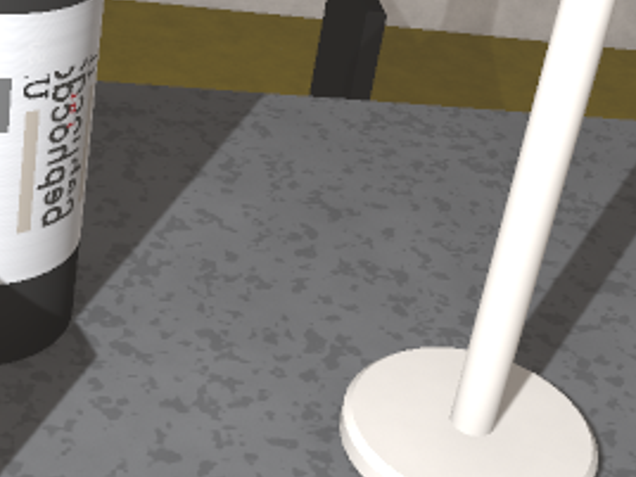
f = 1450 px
what is the distance from camera to pixel <397, 141> minus the distance to pixel <72, 217>
(Unit: m)
Answer:
0.235m
what is the distance from camera to pixel <416, 129> minus the distance to pixel <86, 126>
(Unit: m)
Answer:
0.266m
need distance pixel <397, 141> to pixel <79, 34>
(Unit: m)
Answer:
0.314m
